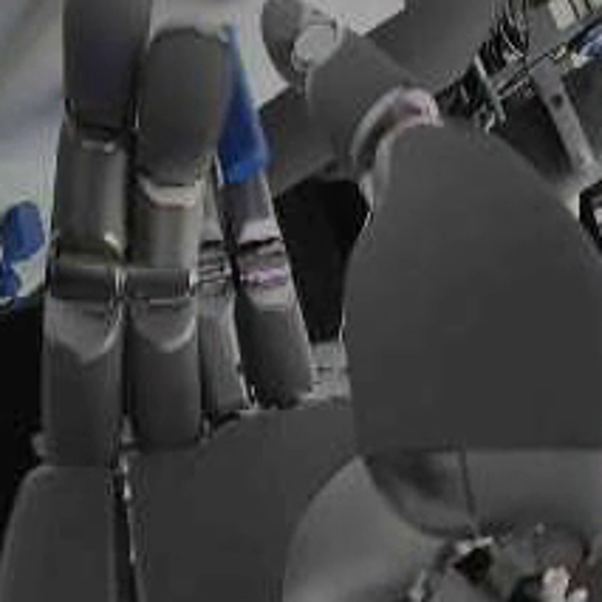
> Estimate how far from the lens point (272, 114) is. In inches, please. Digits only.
10.2
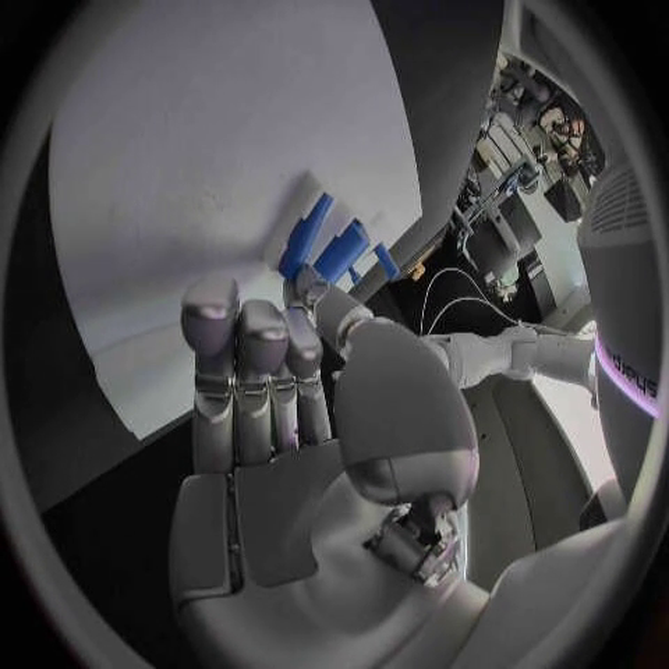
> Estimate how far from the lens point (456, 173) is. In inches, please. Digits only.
9.1
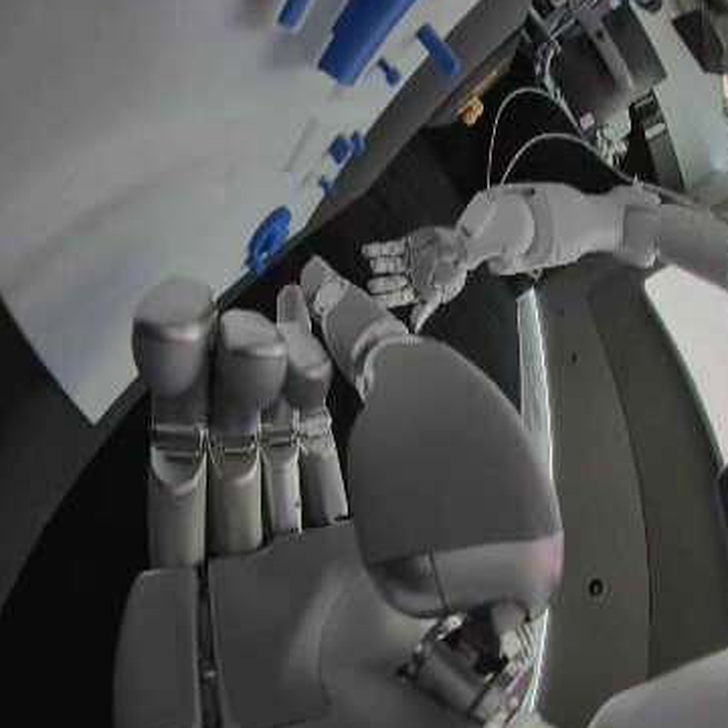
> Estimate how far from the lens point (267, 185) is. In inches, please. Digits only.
8.3
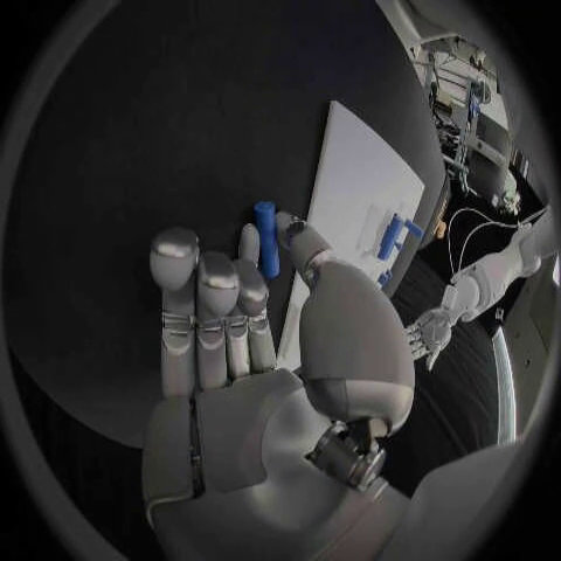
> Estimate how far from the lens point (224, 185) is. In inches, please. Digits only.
3.4
